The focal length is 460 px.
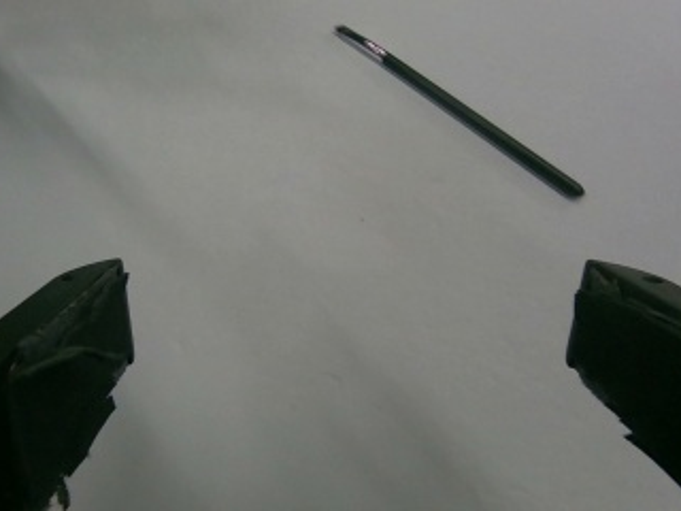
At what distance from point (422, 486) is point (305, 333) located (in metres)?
0.06

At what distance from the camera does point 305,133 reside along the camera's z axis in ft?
0.72

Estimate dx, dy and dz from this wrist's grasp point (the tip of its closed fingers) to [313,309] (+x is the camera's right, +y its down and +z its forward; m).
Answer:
(-0.010, 0.015, 0.066)

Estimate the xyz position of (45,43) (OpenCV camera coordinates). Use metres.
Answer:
(-0.170, -0.123, 0.253)

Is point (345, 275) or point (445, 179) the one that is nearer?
point (345, 275)

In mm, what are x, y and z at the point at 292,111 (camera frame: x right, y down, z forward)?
(-24, -71, 226)

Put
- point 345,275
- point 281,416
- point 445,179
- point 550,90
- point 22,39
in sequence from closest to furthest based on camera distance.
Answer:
point 281,416
point 345,275
point 445,179
point 550,90
point 22,39

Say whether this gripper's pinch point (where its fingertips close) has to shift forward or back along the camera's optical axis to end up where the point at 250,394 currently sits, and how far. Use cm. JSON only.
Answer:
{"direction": "forward", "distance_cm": 5.1}

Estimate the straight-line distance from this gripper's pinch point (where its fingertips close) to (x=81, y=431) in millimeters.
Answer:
63

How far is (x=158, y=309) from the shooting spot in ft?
0.59

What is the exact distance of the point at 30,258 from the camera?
0.619 feet

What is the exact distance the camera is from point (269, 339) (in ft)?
0.57

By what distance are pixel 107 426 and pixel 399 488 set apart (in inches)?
4.05

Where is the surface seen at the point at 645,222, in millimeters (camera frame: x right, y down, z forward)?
(123, -13, 196)

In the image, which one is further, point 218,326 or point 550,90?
point 550,90

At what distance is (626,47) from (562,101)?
5.2 cm

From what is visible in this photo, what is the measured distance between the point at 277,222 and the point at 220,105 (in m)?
0.08

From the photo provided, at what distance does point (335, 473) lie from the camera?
15.3 centimetres

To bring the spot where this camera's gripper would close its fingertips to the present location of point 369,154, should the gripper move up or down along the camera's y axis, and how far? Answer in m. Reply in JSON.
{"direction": "up", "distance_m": 0.053}

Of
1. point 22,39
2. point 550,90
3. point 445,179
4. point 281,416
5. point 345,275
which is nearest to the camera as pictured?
point 281,416

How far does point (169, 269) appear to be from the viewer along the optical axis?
18.7 cm

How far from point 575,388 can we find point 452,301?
5.0cm

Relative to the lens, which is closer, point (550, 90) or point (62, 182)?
point (62, 182)

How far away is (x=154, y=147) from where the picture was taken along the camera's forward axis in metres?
0.22

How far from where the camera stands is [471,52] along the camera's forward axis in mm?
243

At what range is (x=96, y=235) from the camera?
19.4 centimetres

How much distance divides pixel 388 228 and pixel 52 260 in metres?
0.14
